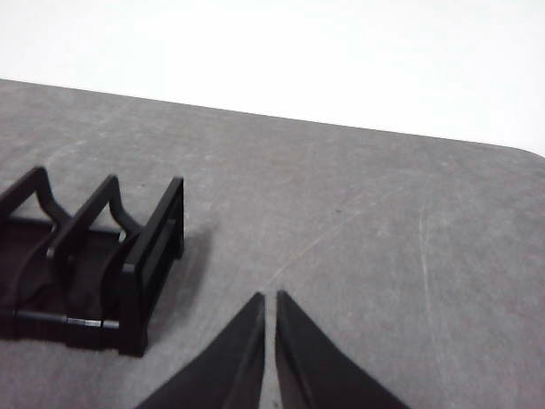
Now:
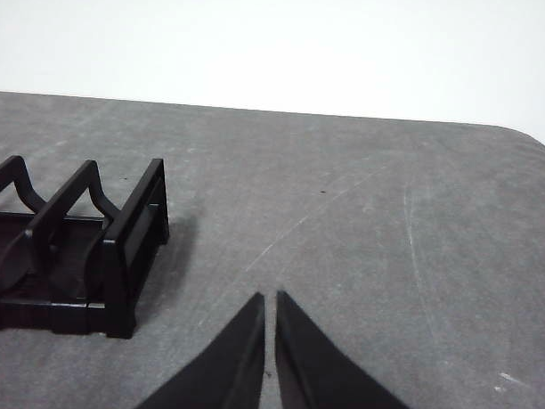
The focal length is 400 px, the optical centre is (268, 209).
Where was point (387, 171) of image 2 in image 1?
[404, 192]
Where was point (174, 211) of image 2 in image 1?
[189, 224]
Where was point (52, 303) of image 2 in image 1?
[68, 318]
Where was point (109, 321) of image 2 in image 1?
[122, 338]
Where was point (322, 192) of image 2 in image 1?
[337, 211]
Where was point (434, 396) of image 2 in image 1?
out of view
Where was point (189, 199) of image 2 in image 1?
[204, 211]
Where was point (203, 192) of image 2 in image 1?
[219, 204]
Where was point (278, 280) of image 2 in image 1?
hidden
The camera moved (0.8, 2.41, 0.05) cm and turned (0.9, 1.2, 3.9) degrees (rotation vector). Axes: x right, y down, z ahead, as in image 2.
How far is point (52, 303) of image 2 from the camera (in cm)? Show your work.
In image 1: (68, 318)
Lens distortion: small
With the camera's turn undone = (68, 318) rotated by (-0.9, -1.2, -3.9) degrees = (65, 340)
Shift in y = 340 - 303 = 37 px
Pixels from centre = 340 - 209 = 131 px
Depth = (focal length * move down - pixels from centre * move ahead) / shift = (400 * 2.41 - 131 * 0.05) / 37 = (964 - 6.55) / 37 = 957.45 / 37 = 25.9 cm
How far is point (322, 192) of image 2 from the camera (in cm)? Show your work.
In image 1: (337, 211)
Lens distortion: small
With the camera's turn undone = (337, 211) rotated by (-0.9, -1.2, -3.9) degrees = (329, 213)
Shift in y = 213 - 192 = 21 px
Pixels from centre = 213 - 209 = 4 px
Depth = (focal length * move down - pixels from centre * move ahead) / shift = (400 * 2.41 - 4 * 0.05) / 21 = (964 - 0.2) / 21 = 963.8 / 21 = 45.9 cm
